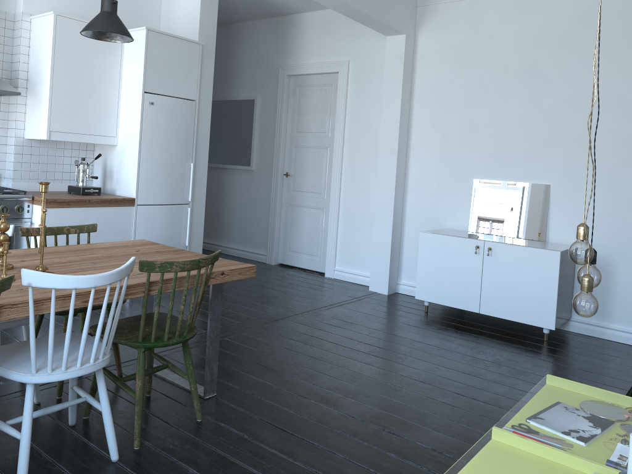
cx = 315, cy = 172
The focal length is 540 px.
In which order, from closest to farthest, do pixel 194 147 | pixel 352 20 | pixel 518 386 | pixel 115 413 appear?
pixel 115 413, pixel 518 386, pixel 194 147, pixel 352 20

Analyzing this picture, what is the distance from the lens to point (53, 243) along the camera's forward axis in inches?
166

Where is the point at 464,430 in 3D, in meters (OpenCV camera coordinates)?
(0.74, 1.29, 2.71)

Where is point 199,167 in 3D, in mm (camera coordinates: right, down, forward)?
(-1158, -46, 5381)

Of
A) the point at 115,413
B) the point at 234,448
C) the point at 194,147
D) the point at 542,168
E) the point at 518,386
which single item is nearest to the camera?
the point at 234,448

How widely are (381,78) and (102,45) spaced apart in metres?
2.82

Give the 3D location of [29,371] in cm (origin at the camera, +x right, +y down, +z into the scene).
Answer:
(-106, 74, 201)

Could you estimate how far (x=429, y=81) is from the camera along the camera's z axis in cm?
554

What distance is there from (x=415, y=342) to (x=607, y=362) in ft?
4.45

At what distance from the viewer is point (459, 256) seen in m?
4.70

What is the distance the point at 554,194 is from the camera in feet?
15.6

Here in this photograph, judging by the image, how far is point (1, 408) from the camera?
263 cm

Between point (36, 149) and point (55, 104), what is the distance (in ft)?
1.78

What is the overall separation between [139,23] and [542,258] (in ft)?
14.2

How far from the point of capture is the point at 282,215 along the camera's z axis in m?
6.76

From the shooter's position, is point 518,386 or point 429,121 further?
point 429,121

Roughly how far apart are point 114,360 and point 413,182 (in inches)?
133

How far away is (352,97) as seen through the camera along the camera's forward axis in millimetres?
6104

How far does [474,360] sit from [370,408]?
119cm

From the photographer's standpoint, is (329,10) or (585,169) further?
(329,10)

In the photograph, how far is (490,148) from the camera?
513cm

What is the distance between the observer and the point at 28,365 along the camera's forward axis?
206 cm

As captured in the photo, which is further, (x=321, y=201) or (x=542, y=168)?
(x=321, y=201)
